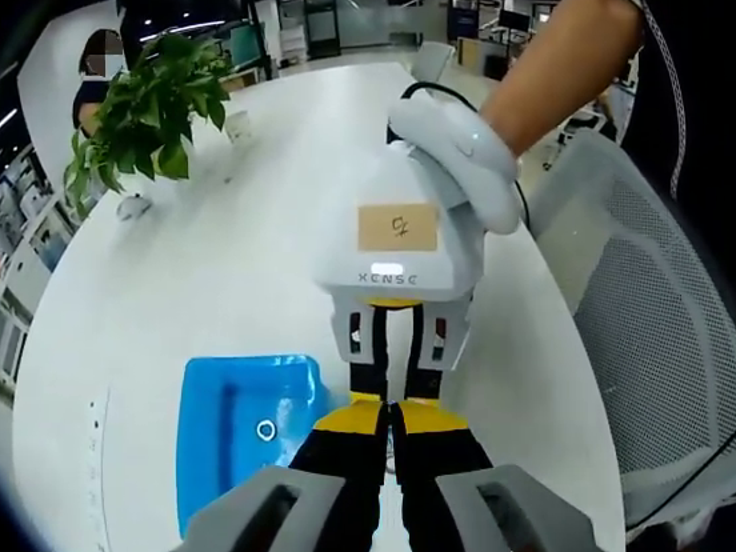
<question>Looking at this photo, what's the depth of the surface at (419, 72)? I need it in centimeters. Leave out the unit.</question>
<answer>91.2</answer>
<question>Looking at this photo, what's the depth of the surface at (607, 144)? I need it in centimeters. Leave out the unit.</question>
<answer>21.2</answer>
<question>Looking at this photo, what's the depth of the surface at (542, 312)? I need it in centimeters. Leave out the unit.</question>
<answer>25.1</answer>
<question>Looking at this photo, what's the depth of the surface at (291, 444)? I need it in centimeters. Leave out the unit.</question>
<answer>19.9</answer>
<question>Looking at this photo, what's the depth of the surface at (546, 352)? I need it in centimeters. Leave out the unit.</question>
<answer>22.4</answer>
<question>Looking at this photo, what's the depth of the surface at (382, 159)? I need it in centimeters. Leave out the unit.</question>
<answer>9.5</answer>
